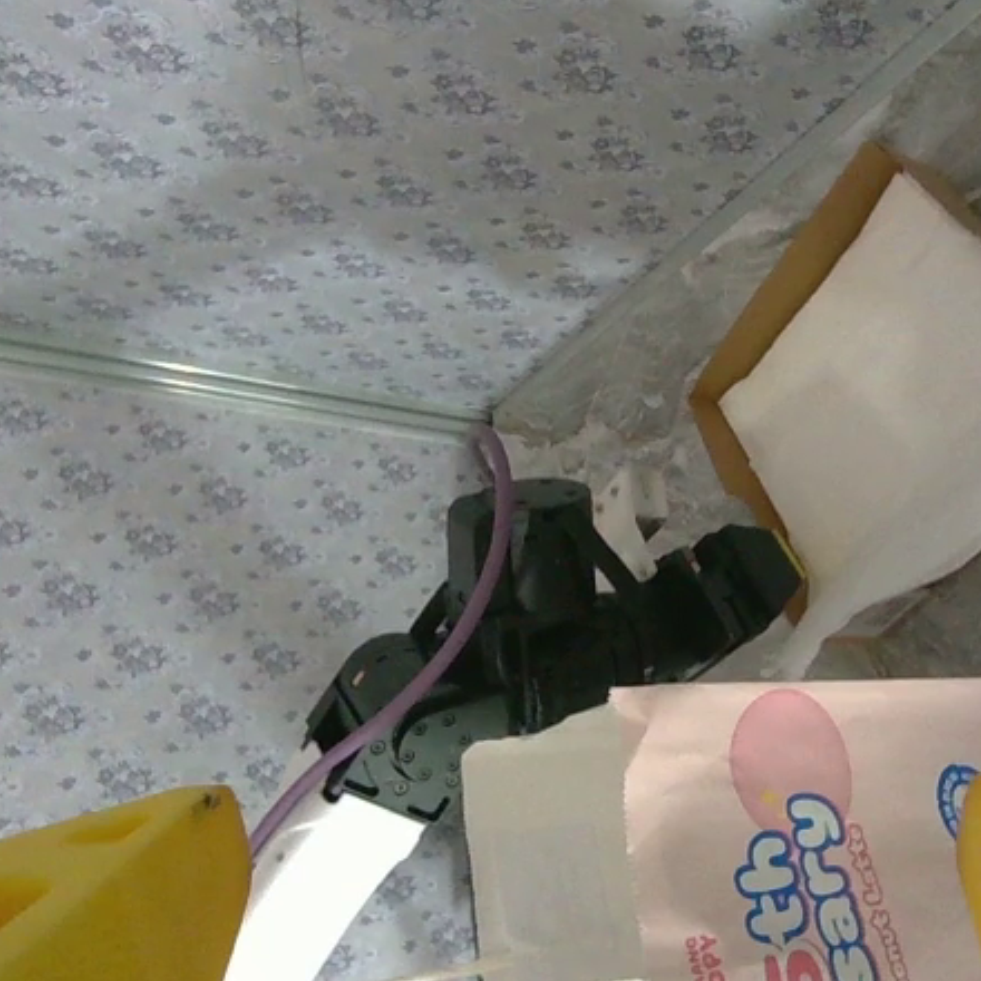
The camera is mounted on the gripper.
Centering the tool tip on the bag @ (770, 870) calls for a sideways translation of 4.6cm to the right.
From the hand camera's perspective, the bag @ (770, 870) is offset from the gripper centerline by 11.8cm down.
